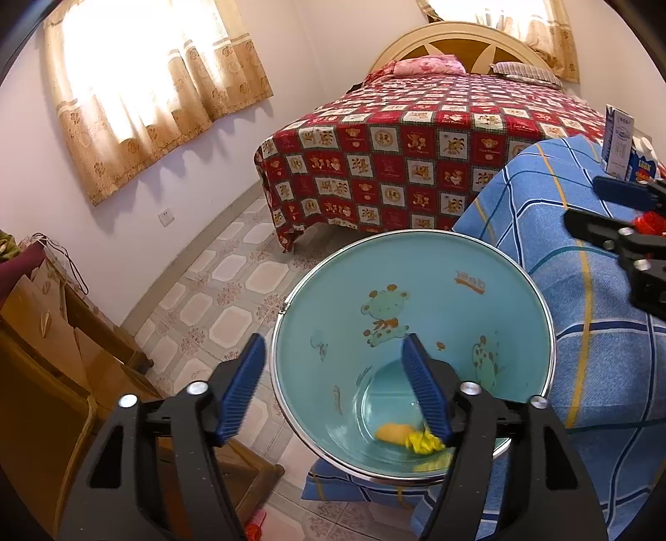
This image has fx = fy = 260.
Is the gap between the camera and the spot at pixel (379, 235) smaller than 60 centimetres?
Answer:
yes
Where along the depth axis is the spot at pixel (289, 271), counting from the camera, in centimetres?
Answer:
About 118.6 centimetres.
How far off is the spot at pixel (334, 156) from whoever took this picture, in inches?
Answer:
The spot at pixel (334, 156) sits about 30.7 inches away.
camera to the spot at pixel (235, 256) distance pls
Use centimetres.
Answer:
Its depth is about 140.6 centimetres.
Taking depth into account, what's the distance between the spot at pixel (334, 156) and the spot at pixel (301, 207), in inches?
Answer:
roughly 11.8 inches
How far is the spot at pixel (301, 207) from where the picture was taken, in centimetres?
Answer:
It's roughly 102.4 centimetres from the lens.
